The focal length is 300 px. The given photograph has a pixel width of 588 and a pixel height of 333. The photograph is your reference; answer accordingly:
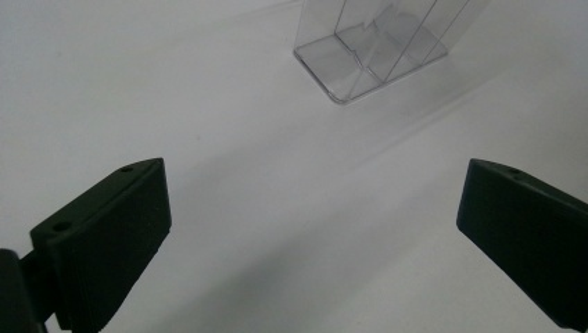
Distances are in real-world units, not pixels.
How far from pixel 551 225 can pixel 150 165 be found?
0.325 feet

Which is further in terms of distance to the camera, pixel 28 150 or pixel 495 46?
pixel 495 46

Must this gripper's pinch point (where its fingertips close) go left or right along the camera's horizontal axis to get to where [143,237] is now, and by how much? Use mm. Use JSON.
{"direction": "left", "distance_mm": 49}

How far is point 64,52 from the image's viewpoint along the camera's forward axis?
0.186 m

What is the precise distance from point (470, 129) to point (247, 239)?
7.02 inches

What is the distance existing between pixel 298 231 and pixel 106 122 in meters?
0.124

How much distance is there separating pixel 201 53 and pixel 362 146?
0.126 metres

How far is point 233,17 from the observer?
228 millimetres

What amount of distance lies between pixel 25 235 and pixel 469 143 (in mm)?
263

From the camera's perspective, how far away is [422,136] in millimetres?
206

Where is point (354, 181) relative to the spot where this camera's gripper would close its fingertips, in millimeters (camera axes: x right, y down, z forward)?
(26, 2, 68)

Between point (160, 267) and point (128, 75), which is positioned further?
point (128, 75)

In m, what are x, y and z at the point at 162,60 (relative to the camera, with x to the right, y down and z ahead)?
(-0.085, -0.070, 0.197)

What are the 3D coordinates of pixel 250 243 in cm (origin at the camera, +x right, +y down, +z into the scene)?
(-2.1, 3.9, 15.2)

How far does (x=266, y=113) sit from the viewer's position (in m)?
0.192

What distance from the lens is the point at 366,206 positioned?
174 millimetres

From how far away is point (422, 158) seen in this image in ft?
0.647

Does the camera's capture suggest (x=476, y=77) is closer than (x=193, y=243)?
No

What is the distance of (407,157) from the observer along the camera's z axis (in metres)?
0.196

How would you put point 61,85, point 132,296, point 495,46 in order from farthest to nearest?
point 495,46
point 61,85
point 132,296

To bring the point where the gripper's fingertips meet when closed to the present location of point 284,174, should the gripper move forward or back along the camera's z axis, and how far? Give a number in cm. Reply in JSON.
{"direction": "forward", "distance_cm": 6.2}

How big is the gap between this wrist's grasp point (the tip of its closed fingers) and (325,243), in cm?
5.9

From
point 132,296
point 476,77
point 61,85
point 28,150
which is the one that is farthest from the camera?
point 476,77

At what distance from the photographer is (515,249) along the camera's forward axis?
0.246ft

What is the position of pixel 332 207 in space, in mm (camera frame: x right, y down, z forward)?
(22, 23, 170)

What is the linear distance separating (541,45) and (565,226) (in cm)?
31.7

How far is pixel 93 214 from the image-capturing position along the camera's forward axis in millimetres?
61
